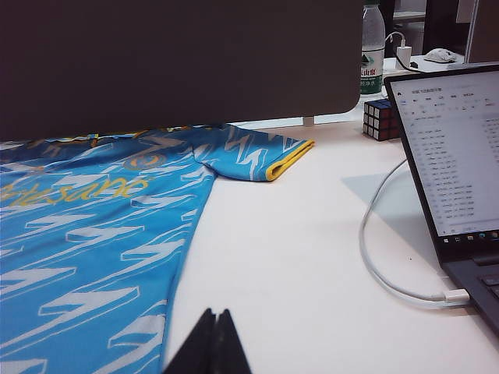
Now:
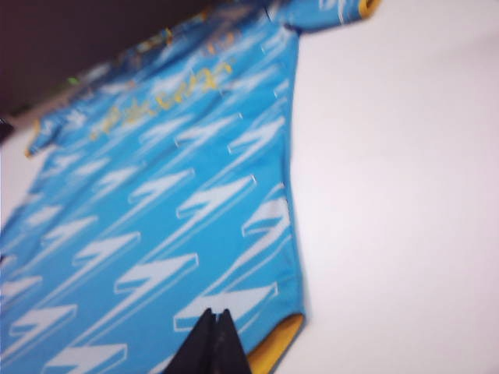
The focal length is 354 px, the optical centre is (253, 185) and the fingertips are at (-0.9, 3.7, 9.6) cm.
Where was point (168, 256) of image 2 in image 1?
[11, 357]
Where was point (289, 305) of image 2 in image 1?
out of view
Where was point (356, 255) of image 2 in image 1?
out of view
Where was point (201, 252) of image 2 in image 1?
[54, 359]
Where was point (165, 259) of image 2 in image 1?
[6, 359]
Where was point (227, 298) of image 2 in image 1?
out of view
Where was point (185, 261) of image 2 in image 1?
[28, 366]
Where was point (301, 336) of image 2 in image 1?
out of view
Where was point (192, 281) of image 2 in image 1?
out of view
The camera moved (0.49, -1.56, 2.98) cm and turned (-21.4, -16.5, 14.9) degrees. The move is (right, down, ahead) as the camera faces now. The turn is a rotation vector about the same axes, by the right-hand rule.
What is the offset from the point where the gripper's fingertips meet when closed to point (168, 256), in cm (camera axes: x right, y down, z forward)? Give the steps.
Same point in image 1: (11, 357)
Lens distortion: small
Without the rotation = (11, 357) rotated by (21.4, 16.5, -14.9) degrees = (180, 235)
Shift in y = 235 − 256 = -21 px
Pixels from centre = 235 − 185 = 50 px
Depth = (focal length × move down − pixels from centre × move ahead) ÷ shift = (354 × (-1.56) − 50 × 2.98) ÷ (-21) = (-552.24 − 149) ÷ (-21) = -701.24 ÷ (-21) = 33.4 cm
Right of the camera = (x − centre x) × depth ÷ focal length = (168 − 253) × 33.4 ÷ 354 = -8.0 cm
Down from the camera = (y − centre y) × depth ÷ focal length = (256 − 185) × 33.4 ÷ 354 = 6.7 cm
Offset = (right, down, depth) − fingertips = (-8.0, 6.7, 33.4) − (-0.9, 3.7, 9.6) = (-7.1, 3.0, 23.8) cm
Would the fingertips close on that exact spot? no
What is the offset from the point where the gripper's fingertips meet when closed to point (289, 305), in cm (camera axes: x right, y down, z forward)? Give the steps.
Same point in image 1: out of view, so can't triangulate
Depth by eye ≈ 23.8 cm
Right of the camera = (x − centre x) × depth ÷ focal length = (289 − 253) × 23.8 ÷ 354 = 2.4 cm
Down from the camera = (y − centre y) × depth ÷ focal length = (305 − 185) × 23.8 ÷ 354 = 8.1 cm
Offset = (right, down, depth) − fingertips = (2.4, 8.1, 23.8) − (-0.9, 3.7, 9.6) = (3.3, 4.4, 14.2) cm
Would the fingertips close on that exact spot? no
